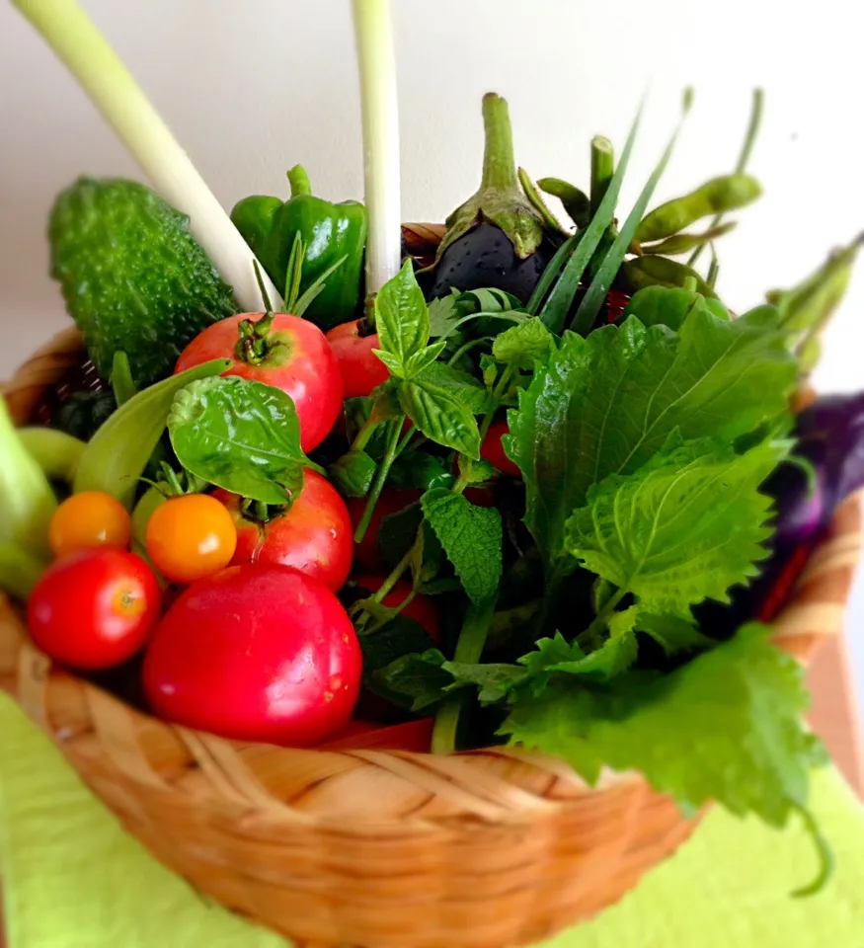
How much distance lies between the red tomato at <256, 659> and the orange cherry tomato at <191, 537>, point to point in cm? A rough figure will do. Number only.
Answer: 5
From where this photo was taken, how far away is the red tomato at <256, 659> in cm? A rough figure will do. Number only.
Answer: 39
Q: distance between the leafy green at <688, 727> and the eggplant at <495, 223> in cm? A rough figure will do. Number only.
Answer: 27
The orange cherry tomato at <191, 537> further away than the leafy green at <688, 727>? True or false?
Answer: true
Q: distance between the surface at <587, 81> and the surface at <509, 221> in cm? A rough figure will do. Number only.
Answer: 16
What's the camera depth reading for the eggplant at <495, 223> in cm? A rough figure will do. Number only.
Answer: 55
